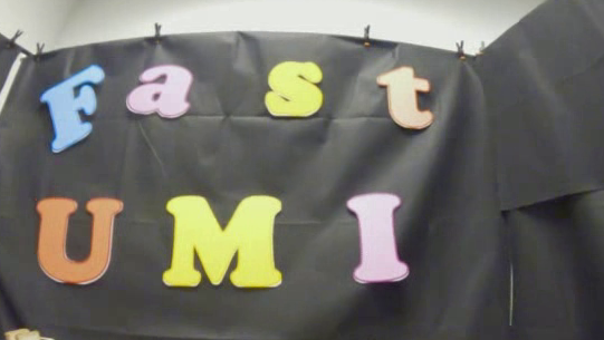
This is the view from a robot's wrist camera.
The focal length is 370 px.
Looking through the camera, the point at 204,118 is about 119.2 centimetres away.
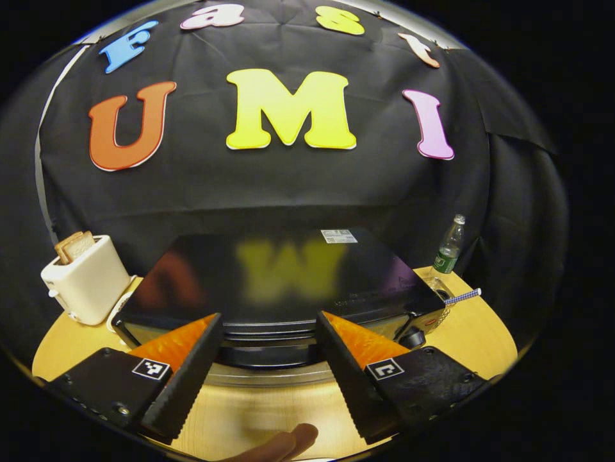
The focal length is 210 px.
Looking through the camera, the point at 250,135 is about 43.0 centimetres away.
